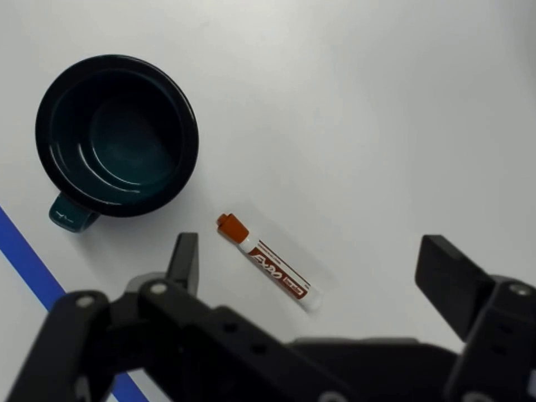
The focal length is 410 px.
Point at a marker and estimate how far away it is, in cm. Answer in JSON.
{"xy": [307, 295], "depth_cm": 38.2}
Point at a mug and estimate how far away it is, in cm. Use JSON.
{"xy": [116, 123], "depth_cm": 33.5}
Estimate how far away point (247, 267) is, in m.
0.378
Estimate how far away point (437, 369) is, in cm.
8.8
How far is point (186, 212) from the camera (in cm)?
36.7
